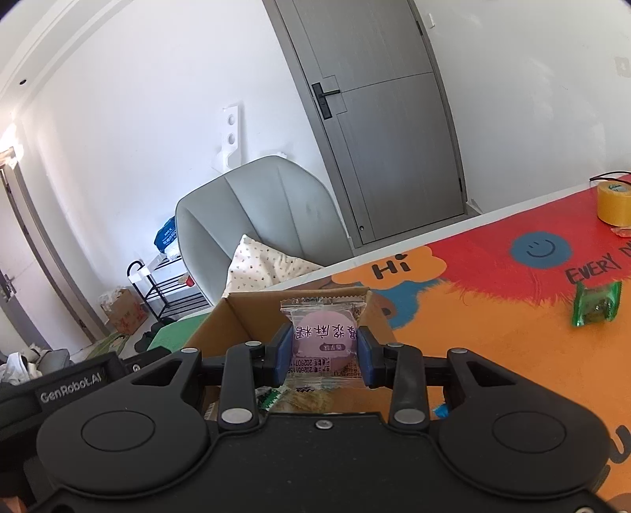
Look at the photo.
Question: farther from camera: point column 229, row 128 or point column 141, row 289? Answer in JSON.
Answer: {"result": "point column 141, row 289"}

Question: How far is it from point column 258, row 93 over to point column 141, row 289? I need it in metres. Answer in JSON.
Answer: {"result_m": 1.7}

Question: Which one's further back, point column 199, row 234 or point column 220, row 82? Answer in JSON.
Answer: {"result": "point column 220, row 82"}

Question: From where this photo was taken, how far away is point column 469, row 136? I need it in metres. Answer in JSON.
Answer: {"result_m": 1.4}

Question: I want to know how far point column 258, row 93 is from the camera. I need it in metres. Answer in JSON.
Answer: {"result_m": 1.5}

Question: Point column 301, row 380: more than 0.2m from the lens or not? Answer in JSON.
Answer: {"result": false}

